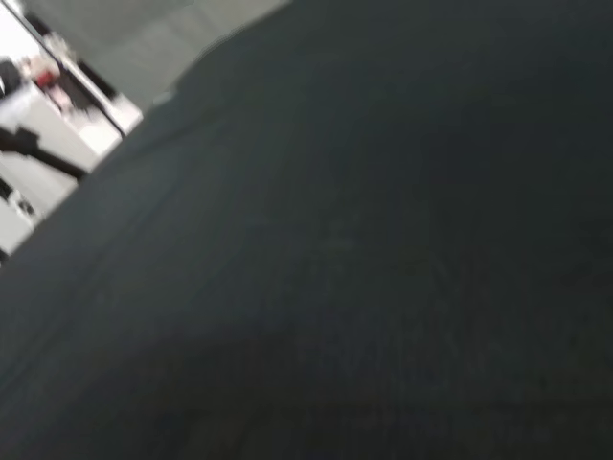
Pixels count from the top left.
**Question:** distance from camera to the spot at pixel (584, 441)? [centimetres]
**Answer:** 15 cm.

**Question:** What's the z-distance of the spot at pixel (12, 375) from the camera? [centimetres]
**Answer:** 39 cm.

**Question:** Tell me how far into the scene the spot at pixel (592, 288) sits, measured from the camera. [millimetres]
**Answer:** 186 mm.

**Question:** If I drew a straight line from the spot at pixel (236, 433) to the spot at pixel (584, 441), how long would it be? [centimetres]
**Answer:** 13 cm.

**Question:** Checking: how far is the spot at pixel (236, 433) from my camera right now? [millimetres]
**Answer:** 228 mm.

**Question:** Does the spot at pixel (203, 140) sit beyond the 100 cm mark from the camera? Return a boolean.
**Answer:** False

